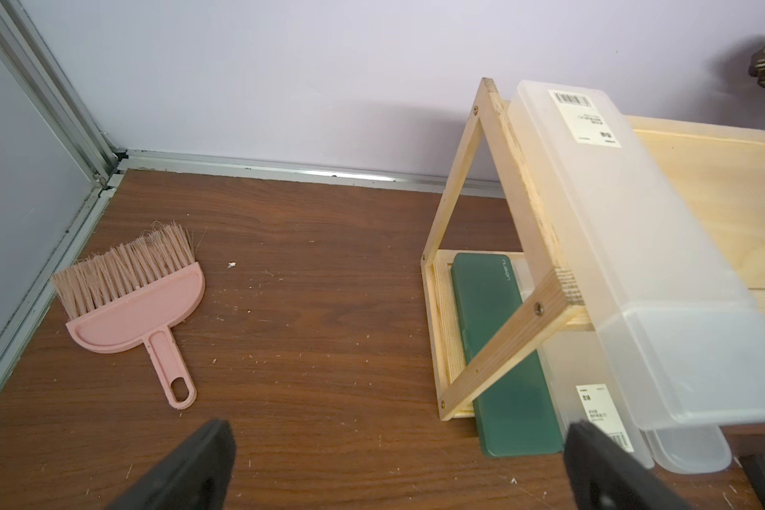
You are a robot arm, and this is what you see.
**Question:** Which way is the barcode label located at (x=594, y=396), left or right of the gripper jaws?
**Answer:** Should be right.

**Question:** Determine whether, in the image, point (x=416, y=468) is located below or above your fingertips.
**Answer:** Point (x=416, y=468) appears below the fingertips in the image.

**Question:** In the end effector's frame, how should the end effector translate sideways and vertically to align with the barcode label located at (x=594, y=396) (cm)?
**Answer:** It's 18.8 centimetres right and 18.7 centimetres down in the gripper's frame.

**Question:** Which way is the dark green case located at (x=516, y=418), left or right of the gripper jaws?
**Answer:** Should be right.

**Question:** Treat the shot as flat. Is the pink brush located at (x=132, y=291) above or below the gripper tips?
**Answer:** The pink brush located at (x=132, y=291) appears above the gripper tips in the shot.

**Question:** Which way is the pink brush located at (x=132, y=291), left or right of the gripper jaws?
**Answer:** Should be left.

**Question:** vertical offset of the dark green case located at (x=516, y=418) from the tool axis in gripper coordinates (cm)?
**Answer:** The gripper should go 18.6 centimetres down.

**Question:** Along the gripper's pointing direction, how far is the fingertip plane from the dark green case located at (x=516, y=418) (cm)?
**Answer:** About 13.3 centimetres.

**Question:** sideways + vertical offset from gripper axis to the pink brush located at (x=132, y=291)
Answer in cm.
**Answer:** To center the pink brush located at (x=132, y=291) on the tool axis, the gripper moves 28.1 centimetres left and 12.0 centimetres down.

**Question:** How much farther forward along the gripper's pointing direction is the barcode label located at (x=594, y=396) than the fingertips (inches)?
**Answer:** Around 6.2 inches to go.

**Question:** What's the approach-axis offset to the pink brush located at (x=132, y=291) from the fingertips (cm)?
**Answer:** That'd be 22.2 centimetres.

